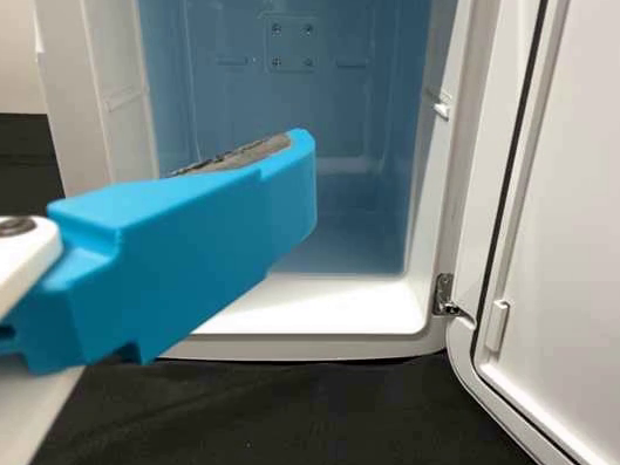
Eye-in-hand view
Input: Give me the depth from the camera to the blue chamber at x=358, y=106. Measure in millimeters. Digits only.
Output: 510
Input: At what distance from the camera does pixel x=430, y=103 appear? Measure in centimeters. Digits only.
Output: 35.9
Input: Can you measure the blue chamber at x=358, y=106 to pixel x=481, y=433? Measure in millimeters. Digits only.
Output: 321
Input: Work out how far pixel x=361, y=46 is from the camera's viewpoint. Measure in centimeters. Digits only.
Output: 48.6
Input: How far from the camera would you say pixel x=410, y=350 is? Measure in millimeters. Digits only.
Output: 383
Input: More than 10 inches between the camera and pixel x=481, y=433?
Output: Yep
